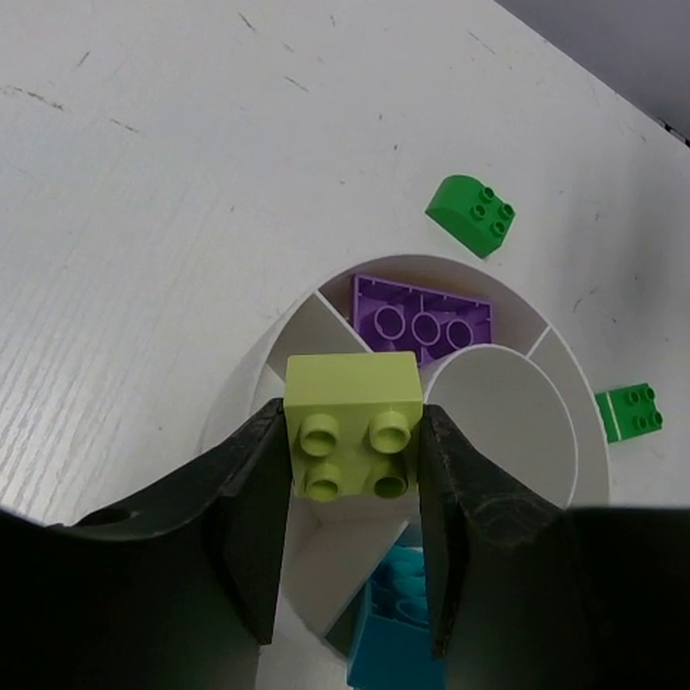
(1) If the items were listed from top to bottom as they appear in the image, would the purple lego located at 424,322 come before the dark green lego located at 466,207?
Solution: no
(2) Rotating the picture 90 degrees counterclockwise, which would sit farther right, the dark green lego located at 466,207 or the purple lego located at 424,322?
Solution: the purple lego
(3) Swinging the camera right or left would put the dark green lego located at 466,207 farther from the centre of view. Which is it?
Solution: left
